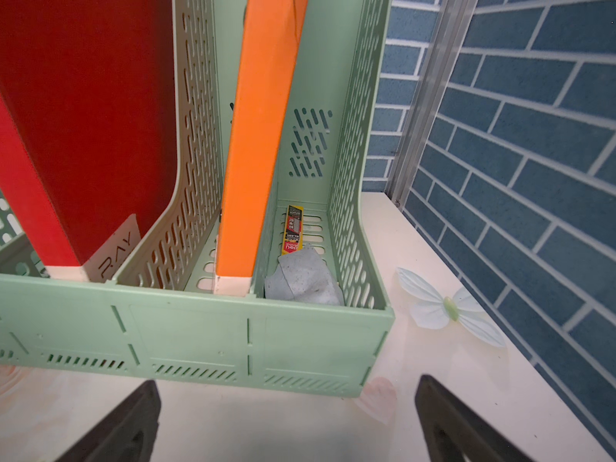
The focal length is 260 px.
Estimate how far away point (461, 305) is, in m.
0.29
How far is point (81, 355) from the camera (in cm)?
19.0
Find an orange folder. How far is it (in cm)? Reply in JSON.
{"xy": [273, 21], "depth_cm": 9.0}
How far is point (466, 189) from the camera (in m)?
0.37
